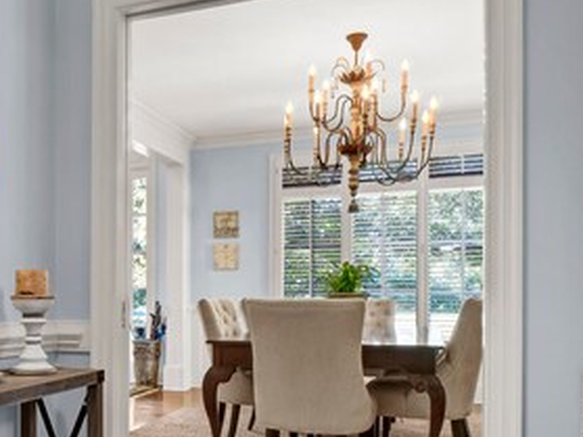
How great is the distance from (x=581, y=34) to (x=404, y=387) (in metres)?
1.93

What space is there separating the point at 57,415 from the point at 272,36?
300cm

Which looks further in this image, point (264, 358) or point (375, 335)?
point (375, 335)

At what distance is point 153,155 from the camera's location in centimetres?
663

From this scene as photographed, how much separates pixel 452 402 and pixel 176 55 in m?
2.83

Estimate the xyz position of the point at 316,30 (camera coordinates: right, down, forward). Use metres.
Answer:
(0.12, -1.13, 4.55)

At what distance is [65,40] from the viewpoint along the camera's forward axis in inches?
99.0

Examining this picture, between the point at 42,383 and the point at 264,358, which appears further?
the point at 264,358

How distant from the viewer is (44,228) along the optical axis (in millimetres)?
2398

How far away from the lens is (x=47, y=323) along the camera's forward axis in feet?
7.66

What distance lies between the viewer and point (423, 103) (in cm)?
627

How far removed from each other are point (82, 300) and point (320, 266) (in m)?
4.69

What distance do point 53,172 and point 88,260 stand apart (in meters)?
0.35

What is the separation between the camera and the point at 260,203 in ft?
23.4

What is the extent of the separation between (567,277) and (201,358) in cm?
529

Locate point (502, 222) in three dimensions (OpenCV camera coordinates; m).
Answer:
(0.56, 0.02, 2.11)

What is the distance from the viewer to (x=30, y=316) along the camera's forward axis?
2.03 metres

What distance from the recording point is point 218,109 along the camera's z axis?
6.23 m

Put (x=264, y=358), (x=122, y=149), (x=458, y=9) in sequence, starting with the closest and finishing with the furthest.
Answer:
1. (x=122, y=149)
2. (x=264, y=358)
3. (x=458, y=9)

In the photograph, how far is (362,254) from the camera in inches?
272

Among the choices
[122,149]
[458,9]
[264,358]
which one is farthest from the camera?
[458,9]

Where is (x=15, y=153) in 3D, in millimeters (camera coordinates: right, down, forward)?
(-923, -224, 2266)

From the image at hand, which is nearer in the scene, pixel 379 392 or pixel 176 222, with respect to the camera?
pixel 379 392
